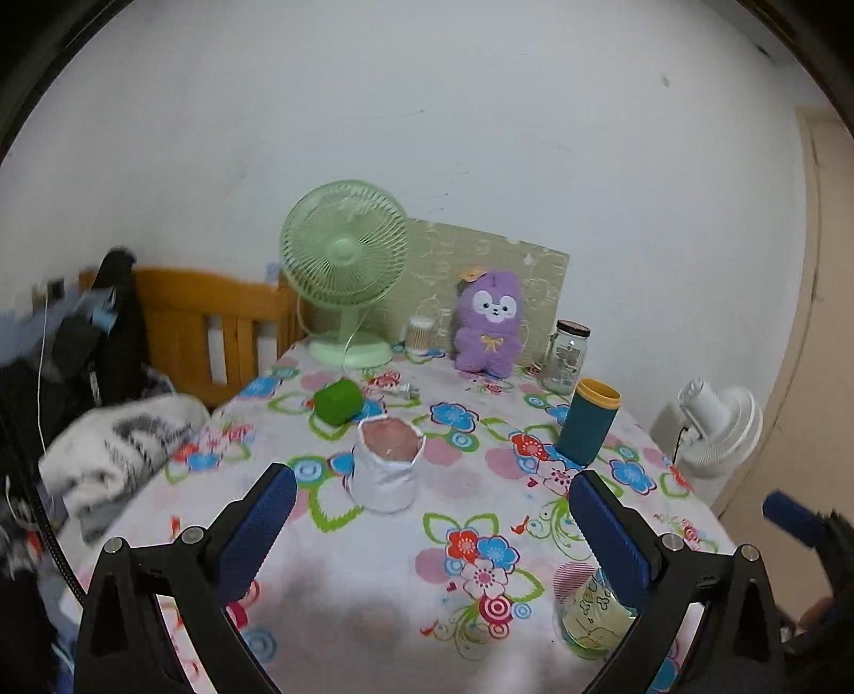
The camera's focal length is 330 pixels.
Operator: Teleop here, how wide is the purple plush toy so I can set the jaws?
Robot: 12.3 cm
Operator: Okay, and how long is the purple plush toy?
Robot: 21.6 cm
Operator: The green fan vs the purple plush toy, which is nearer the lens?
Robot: the green fan
